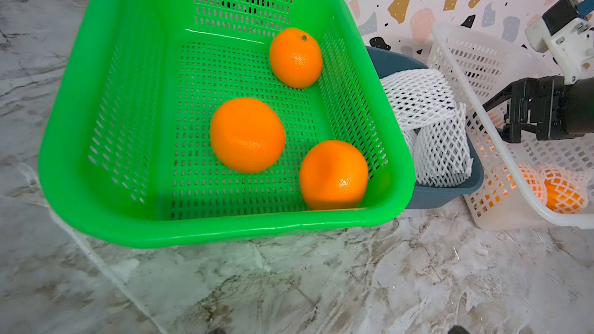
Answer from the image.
**To spot the white basket at 479,62 near the beginning of an edge-to-edge sweep of the photo, should the sweep begin at the left or right edge?**
right

**If the camera pans right, does the white basket at 479,62 leave the frame later or earlier than whatever is at the centre right now?**
later

